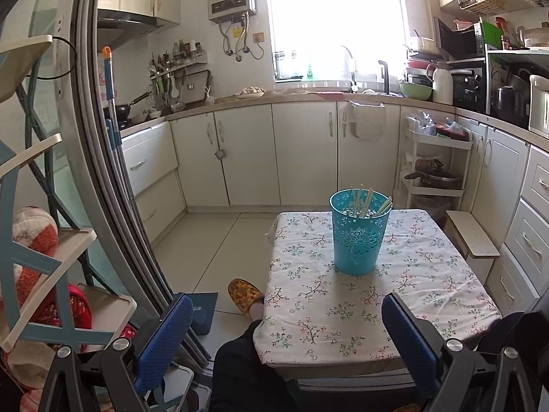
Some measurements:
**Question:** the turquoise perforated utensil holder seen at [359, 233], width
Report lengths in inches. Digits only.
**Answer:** 4.3

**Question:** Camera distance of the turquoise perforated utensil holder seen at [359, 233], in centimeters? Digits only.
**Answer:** 42.8

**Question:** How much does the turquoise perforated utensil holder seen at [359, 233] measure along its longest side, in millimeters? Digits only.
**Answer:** 193

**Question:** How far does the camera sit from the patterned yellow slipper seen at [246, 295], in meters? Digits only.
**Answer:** 0.879

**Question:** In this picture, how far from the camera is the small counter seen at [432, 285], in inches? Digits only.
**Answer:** 17.2

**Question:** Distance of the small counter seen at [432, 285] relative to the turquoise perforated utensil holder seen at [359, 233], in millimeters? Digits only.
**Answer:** 220

